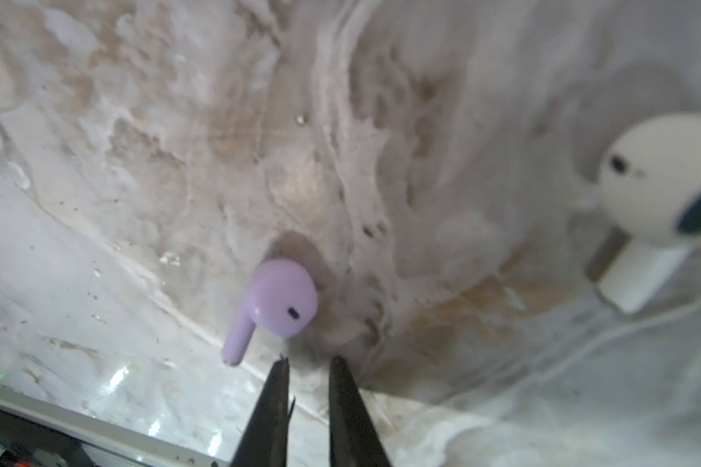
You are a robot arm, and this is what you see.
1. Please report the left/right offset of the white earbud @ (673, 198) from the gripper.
4.3cm right
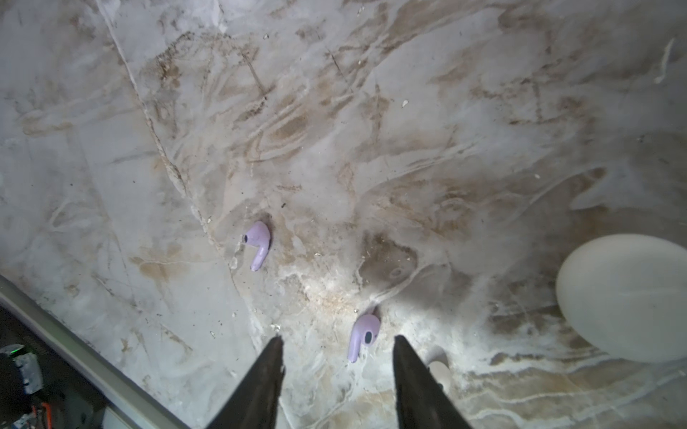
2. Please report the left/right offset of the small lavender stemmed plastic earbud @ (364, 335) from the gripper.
1.7cm right
